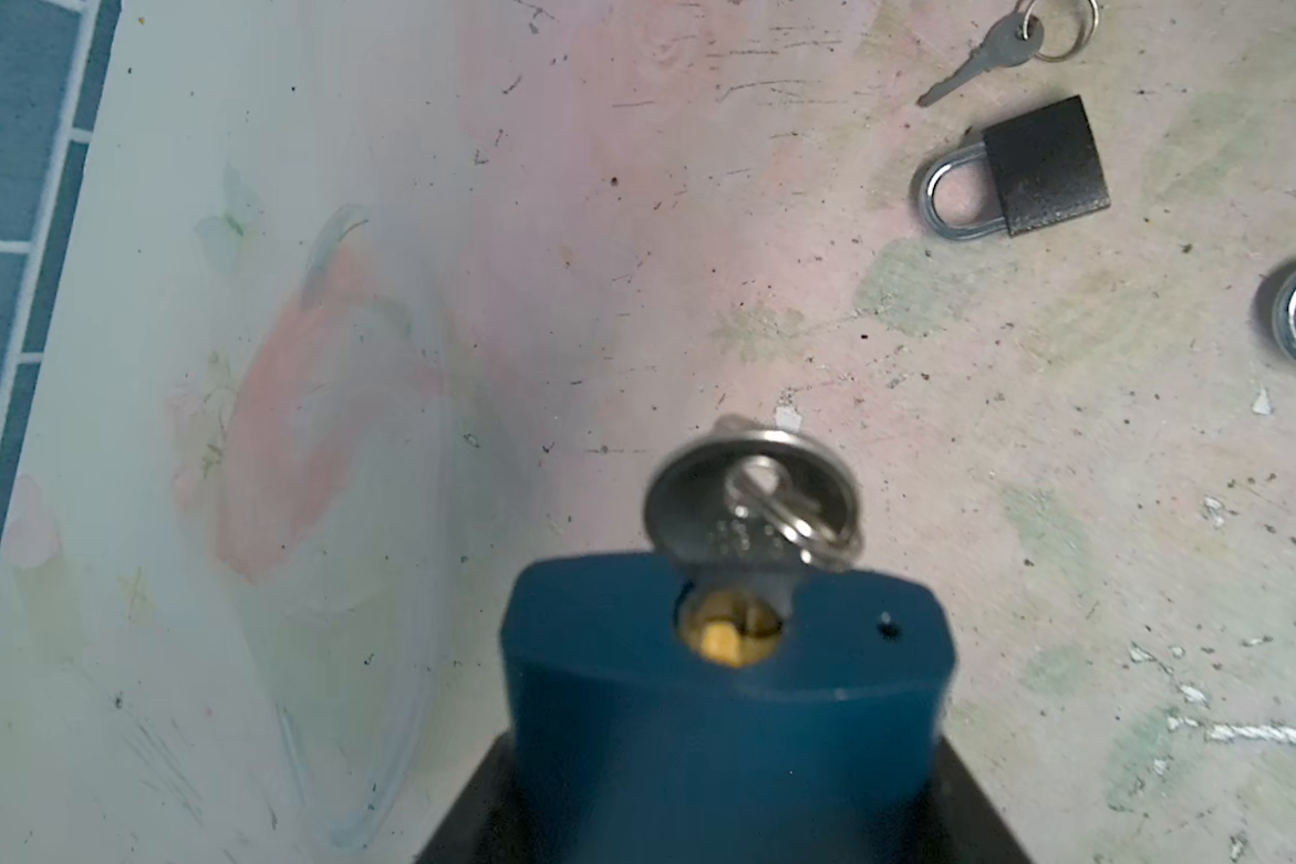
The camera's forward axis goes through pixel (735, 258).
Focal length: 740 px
Prompt: Identify the dark padlock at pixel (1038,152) and give its position relative to the camera as x, y, z in inches, using the axes x right, y down, z forward.
Response: (3.8, -1.9, 8.6)

Prompt: Where in 3D space is the key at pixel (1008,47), relative to the camera? Use the camera axes x right, y down, z forward and give the answer in inches.
Response: (3.6, -3.2, 9.1)

